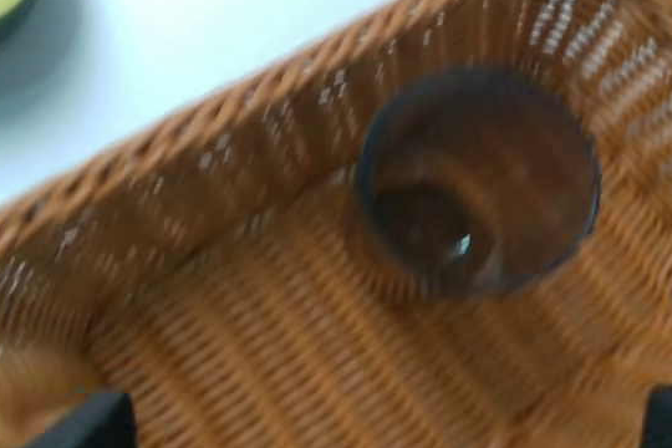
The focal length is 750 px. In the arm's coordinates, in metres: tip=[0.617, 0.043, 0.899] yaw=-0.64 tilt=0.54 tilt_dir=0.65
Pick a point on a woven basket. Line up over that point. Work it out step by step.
Woven basket: pixel (179, 273)
Going straight down, the gripper lands at: (298, 351)
Error right in the picture ≈ -0.048 m
Error up in the picture ≈ 0.033 m
Picture right, in the arm's axes = (cos(yaw), sin(yaw)) = (cos(-0.64), sin(-0.64)) = (0.802, -0.597)
Picture up, in the arm's axes = (-sin(yaw), cos(yaw)) = (0.597, 0.802)
Move = error right * picture right + error up * picture up = -0.048 * (0.802, -0.597) + 0.033 * (0.597, 0.802) = (-0.019, 0.055) m
New position = tip + move = (0.617, 0.043) + (-0.019, 0.055) = (0.598, 0.098) m
Distance to move = sqrt((-0.019)^2 + 0.055^2) = 0.058 m
Lined up before moving (within 0.02 m)? 0.058 >= 0.02, so no
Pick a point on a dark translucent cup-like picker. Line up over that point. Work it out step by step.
Dark translucent cup-like picker: pixel (478, 177)
Going straight down, the gripper lands at: (298, 351)
Error right in the picture ≈ 0.080 m
Error up in the picture ≈ 0.075 m
Picture right, in the arm's axes = (cos(yaw), sin(yaw)) = (cos(-0.64), sin(-0.64)) = (0.802, -0.597)
Picture up, in the arm's axes = (-sin(yaw), cos(yaw)) = (0.597, 0.802)
Move = error right * picture right + error up * picture up = 0.080 * (0.802, -0.597) + 0.075 * (0.597, 0.802) = (0.109, 0.012) m
New position = tip + move = (0.617, 0.043) + (0.109, 0.012) = (0.726, 0.055) m
Distance to move = sqrt(0.109^2 + 0.012^2) = 0.110 m
Lined up before moving (within 0.02 m)? 0.110 >= 0.02, so no
